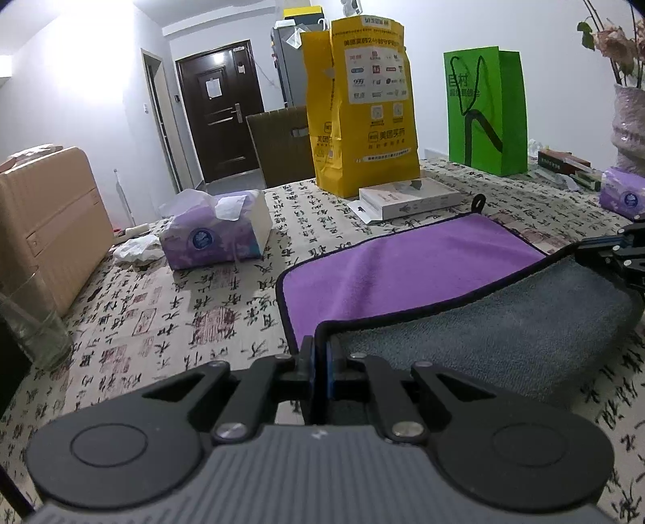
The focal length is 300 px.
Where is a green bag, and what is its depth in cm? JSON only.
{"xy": [488, 113], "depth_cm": 47.6}
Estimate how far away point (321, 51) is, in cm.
40.4
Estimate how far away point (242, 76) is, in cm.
369.3
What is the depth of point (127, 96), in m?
1.98
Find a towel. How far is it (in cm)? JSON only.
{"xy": [403, 274], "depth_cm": 28.2}
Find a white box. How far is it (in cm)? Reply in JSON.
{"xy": [411, 198], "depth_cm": 40.2}
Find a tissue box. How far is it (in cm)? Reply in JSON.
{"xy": [218, 238], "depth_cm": 35.2}
